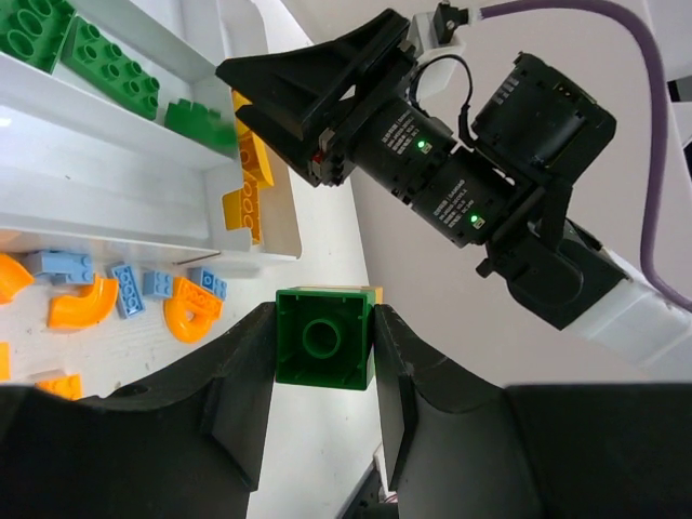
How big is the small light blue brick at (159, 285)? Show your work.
Real span: about 1.8 cm
Edges: (143, 285), (172, 285)
Apparent span = 172 - 143 = 29 px
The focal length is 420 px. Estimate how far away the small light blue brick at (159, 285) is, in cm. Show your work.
Depth = focal length * real span / apparent span = 420 * 1.8 / 29 = 26.1 cm
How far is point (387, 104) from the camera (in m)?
0.275
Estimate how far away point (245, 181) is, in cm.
38.9
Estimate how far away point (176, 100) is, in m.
0.335
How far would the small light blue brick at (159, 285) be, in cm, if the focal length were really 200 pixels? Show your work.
Depth = focal length * real span / apparent span = 200 * 1.8 / 29 = 12.4 cm
